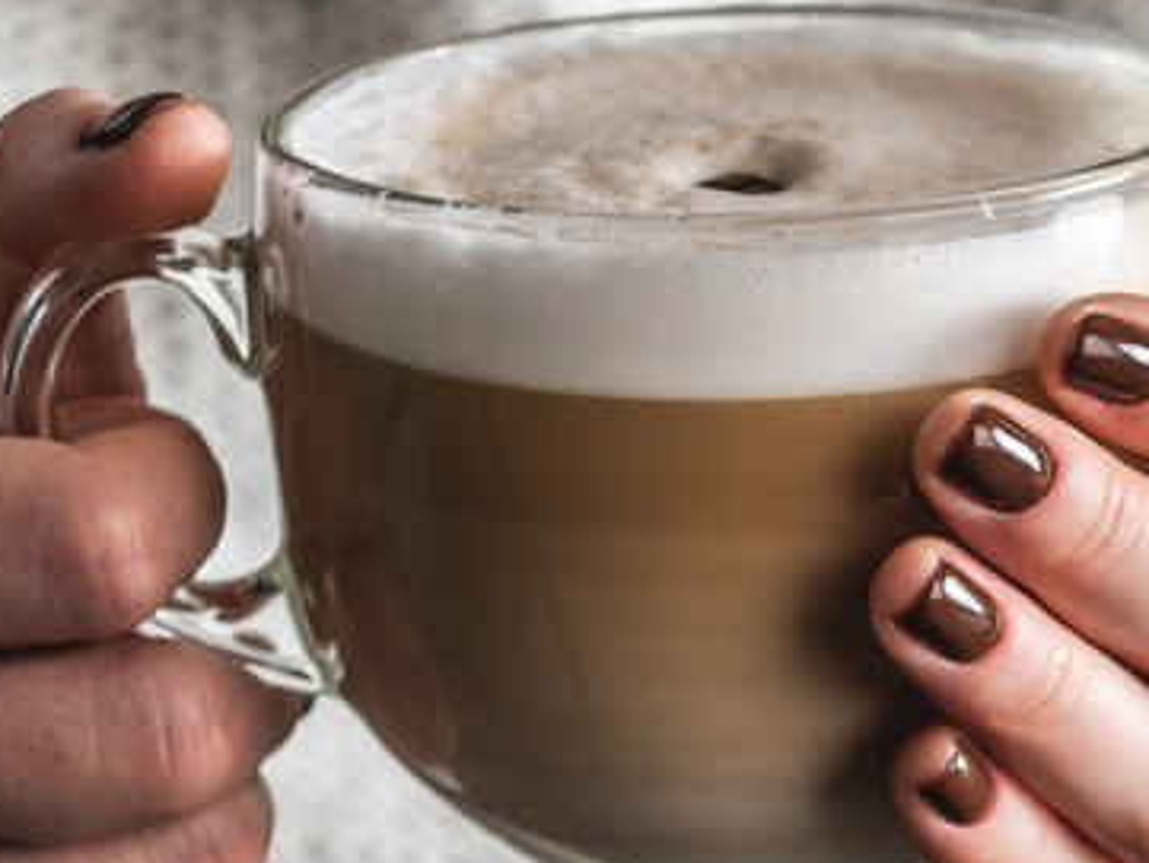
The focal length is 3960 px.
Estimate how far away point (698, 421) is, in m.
0.407
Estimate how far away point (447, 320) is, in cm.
40.9
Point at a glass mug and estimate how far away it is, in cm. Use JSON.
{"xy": [650, 399], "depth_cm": 40.7}
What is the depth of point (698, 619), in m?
0.418
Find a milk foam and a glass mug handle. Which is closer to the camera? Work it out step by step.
Milk foam: pixel (736, 246), depth ~ 39.8 cm
Glass mug handle: pixel (230, 316), depth ~ 44.3 cm
Compare the depths: 39.8 < 44.3
Answer: milk foam
